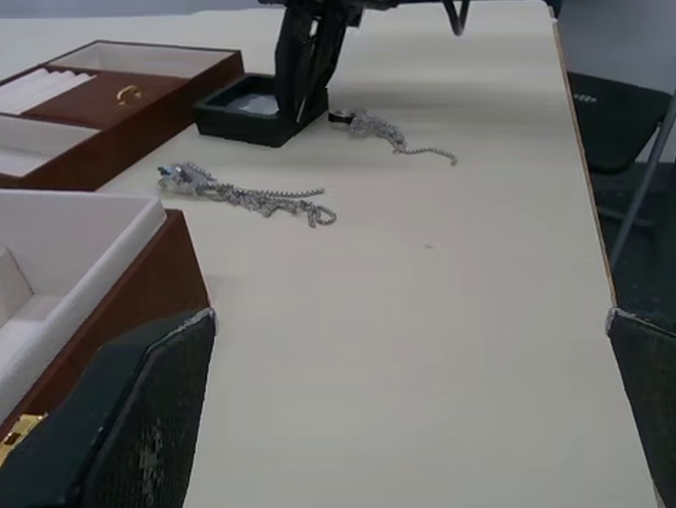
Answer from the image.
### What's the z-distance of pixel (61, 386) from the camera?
I'd say 6.1 inches.

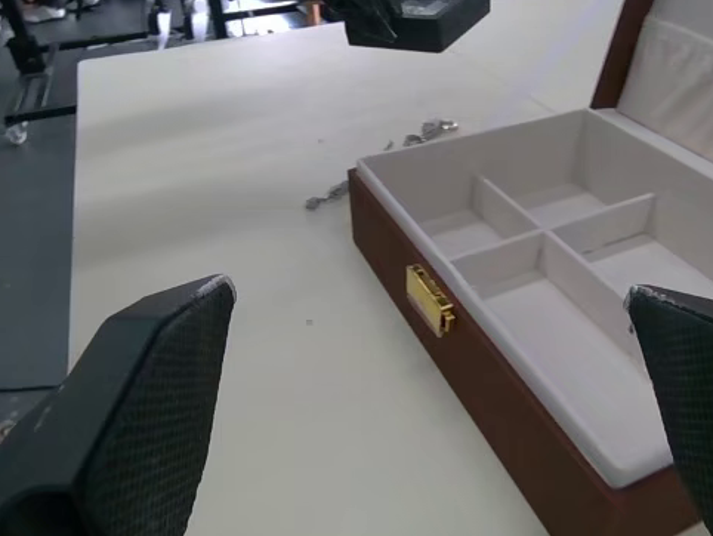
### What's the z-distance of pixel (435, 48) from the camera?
I'd say 13.9 inches.

